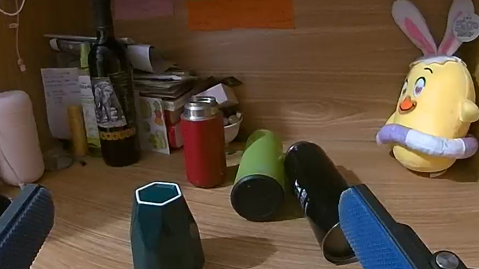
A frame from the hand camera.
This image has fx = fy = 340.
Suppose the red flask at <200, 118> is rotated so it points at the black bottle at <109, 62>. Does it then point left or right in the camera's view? left
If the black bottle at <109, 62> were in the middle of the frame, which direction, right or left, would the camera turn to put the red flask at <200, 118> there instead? right
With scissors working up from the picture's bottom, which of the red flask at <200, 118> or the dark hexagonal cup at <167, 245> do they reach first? the dark hexagonal cup
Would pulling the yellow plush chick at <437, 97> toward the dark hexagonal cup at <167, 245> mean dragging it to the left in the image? yes
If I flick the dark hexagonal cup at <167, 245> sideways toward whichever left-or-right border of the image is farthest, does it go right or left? right
